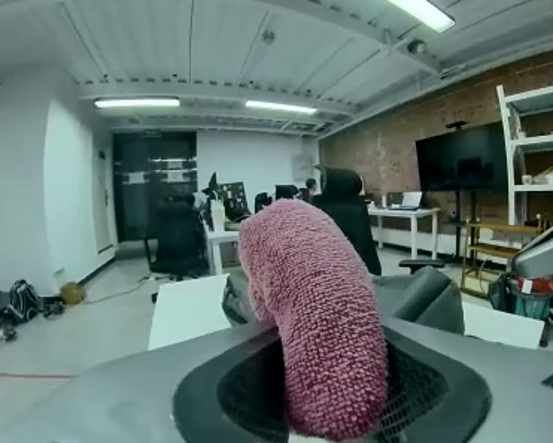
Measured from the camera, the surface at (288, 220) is 99 mm away.
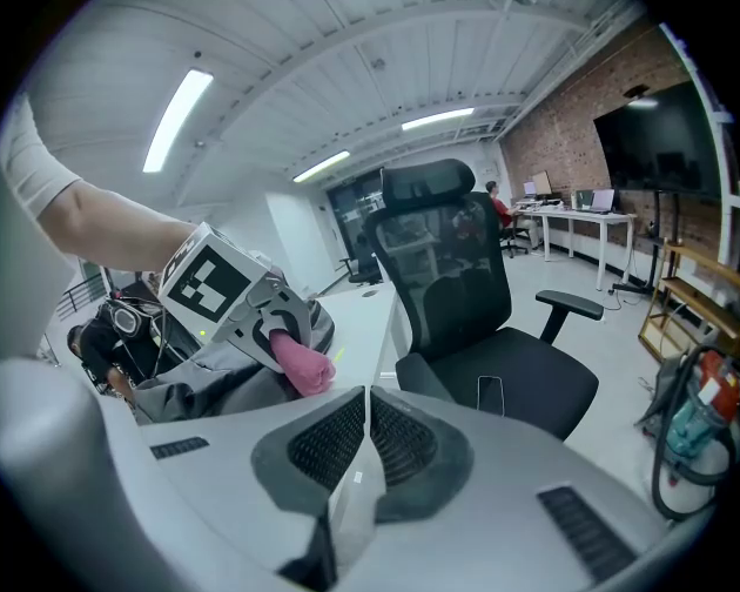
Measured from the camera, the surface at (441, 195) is 549 mm away.
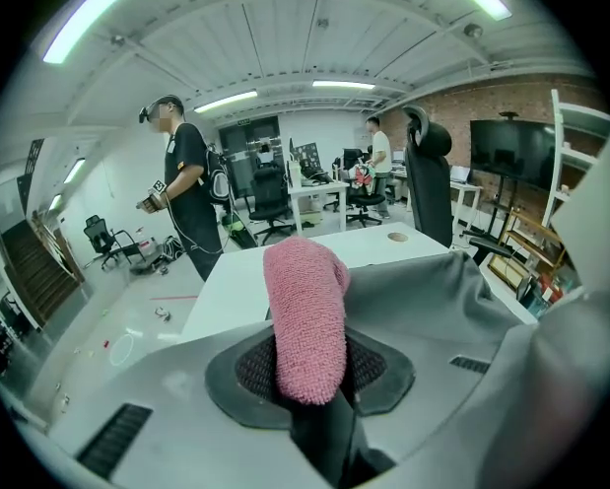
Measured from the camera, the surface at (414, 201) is 366 mm away.
